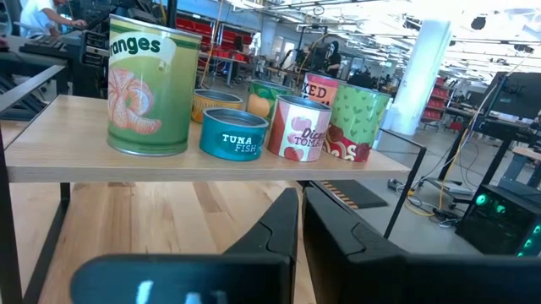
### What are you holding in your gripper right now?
Nothing

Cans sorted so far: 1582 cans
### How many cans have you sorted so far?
1582 cans

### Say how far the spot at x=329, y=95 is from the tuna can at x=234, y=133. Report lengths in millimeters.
218

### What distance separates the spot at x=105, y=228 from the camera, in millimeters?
363

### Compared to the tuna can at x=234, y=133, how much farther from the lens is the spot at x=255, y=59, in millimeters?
3687

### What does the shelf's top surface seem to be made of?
Light-coloured wood

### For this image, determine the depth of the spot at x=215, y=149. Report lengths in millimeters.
268

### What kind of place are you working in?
It is a large, busy indoor workspace with desks, equipment and people in the background.

